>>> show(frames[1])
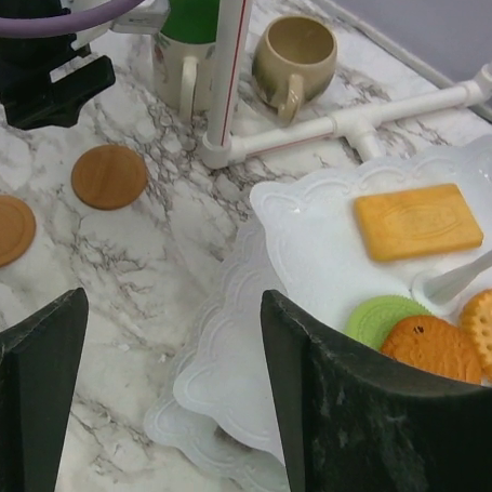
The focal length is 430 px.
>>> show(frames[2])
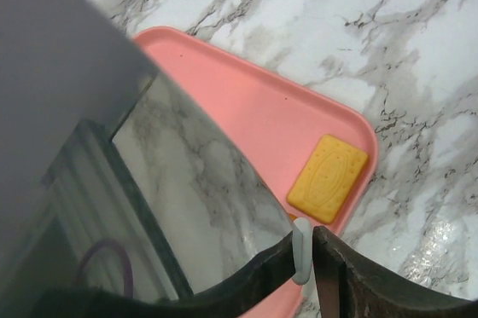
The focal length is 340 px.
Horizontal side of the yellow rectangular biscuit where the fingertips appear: left
